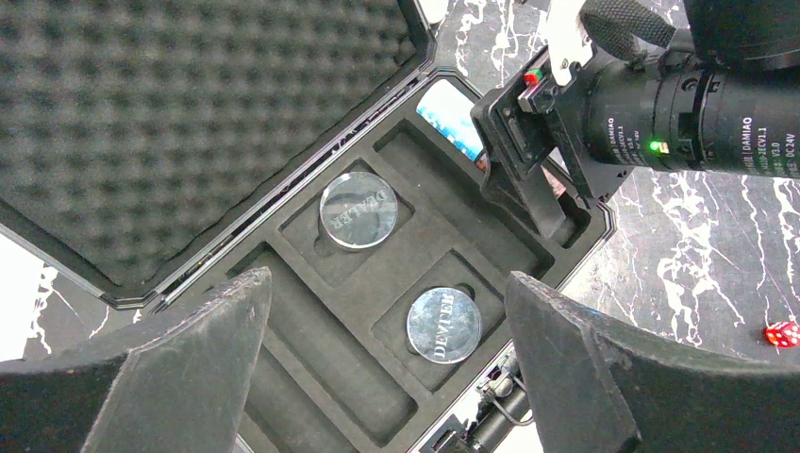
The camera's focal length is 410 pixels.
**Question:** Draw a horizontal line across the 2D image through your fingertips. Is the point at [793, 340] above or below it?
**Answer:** In the 2D image, the point at [793, 340] is below the fingertips.

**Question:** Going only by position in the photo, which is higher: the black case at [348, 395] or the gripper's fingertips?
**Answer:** The gripper's fingertips are higher in the photo.

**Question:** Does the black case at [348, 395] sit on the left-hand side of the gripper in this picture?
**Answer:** Yes

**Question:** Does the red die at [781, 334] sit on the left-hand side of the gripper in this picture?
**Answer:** No

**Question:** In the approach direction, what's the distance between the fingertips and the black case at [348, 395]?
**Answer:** 2.0 centimeters or so.

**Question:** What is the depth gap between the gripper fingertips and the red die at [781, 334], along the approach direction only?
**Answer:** It's 8.0 centimeters.

